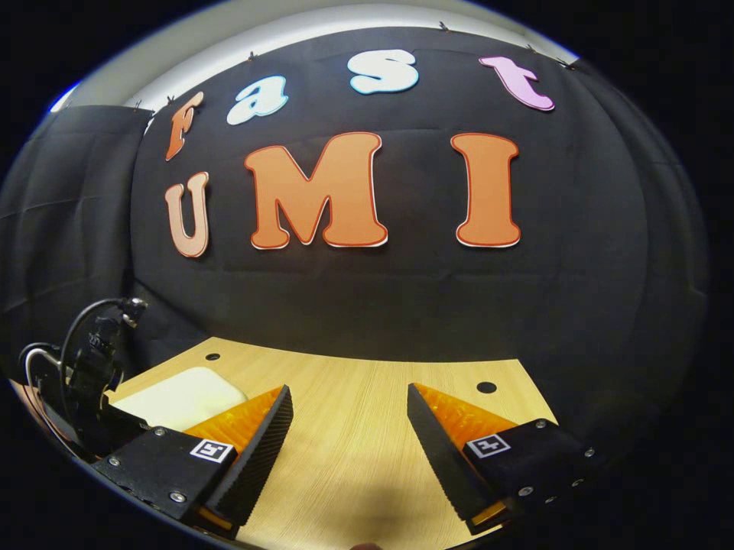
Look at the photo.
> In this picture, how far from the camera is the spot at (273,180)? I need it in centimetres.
53.1 cm
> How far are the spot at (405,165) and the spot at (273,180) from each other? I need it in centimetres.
31.7 cm
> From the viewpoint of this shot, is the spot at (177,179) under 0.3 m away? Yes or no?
no
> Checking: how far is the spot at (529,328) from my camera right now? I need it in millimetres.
537 mm
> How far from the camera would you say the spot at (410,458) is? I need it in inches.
12.1 in
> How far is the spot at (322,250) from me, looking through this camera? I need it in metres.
0.569 m
